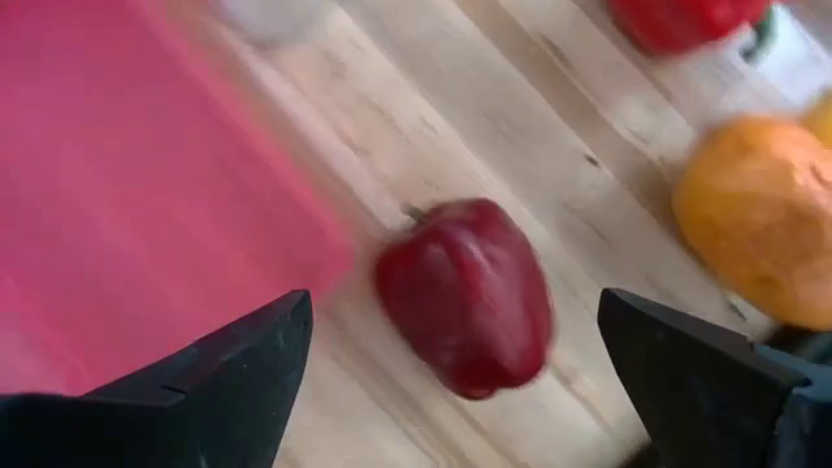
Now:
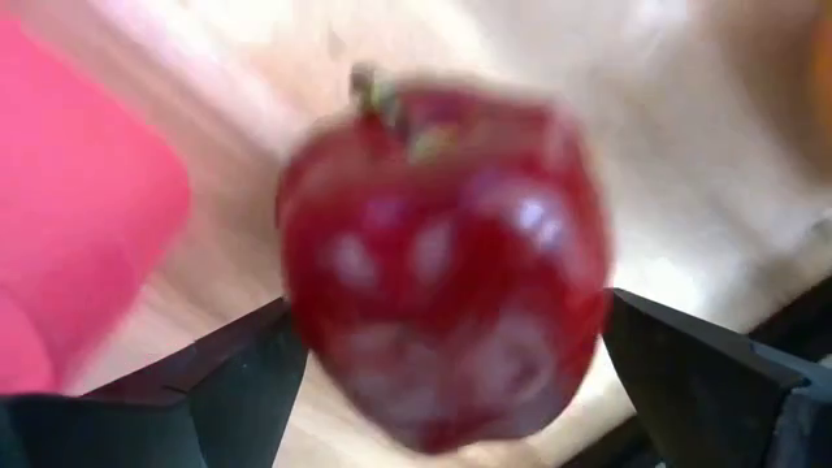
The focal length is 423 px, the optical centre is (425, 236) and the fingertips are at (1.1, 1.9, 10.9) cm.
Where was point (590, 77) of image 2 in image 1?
[563, 206]
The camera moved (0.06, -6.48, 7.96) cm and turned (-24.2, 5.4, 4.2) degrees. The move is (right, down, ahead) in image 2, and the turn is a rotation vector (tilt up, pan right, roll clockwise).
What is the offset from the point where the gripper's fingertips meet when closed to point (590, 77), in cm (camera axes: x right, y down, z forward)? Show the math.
Match in image 1: (563, 206)
Lens distortion: small
With the camera's turn undone = (563, 206) rotated by (24.2, -5.4, -4.2) degrees = (525, 2)
Shift in y = 2 - 77 = -75 px
Pixels from centre = 2 - 236 = -234 px
Depth = (focal length * move down - pixels from centre * move ahead) / shift = (423 * (-6.48) - (-234) * 7.96) / (-75) = (-2741.04 - (-1862.64)) / (-75) = -878.4 / (-75) = 11.7 cm
Right of the camera = (x - centre x) * depth / focal length = (590 - 425) * 11.7 / 423 = 4.6 cm
Down from the camera = (y - centre y) * depth / focal length = (77 - 236) * 11.7 / 423 = -4.4 cm
Offset = (right, down, depth) - fingertips = (4.6, -4.4, 11.7) - (1.1, 1.9, 10.9) = (3.5, -6.3, 0.8) cm
Between the fingers? no
